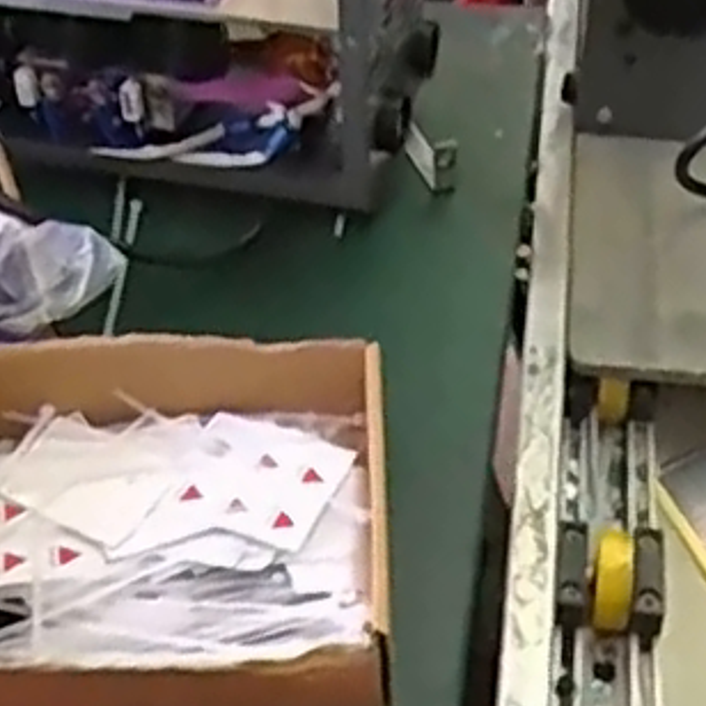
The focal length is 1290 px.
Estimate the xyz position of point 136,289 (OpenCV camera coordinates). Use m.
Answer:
(-0.122, -0.036, 0.733)

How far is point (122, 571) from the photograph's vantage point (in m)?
0.576

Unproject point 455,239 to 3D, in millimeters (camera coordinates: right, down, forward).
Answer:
(62, -69, 784)

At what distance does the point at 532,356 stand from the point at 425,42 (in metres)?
0.255

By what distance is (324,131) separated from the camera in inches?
31.87

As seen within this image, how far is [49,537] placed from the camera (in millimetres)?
595

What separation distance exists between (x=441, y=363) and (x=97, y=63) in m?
0.280

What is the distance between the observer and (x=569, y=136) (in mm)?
872

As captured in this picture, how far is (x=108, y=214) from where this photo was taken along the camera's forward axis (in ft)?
2.706

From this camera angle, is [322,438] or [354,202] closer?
[322,438]

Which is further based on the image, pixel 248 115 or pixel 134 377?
pixel 248 115

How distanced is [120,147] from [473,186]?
0.225 metres

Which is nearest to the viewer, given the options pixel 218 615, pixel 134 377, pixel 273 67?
pixel 218 615

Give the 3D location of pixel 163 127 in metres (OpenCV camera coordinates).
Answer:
(-0.120, -0.143, 0.820)

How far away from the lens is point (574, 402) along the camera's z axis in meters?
0.715

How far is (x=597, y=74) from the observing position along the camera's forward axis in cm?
84.2

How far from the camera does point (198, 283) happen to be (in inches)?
29.20

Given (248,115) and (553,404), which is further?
(248,115)

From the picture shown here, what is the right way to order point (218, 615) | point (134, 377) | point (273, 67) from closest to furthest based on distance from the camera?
point (218, 615), point (134, 377), point (273, 67)

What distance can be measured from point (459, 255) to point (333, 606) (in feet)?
0.898

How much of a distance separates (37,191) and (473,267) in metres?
0.293

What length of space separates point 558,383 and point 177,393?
0.204 metres

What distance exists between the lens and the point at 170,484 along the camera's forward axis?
24.25 inches
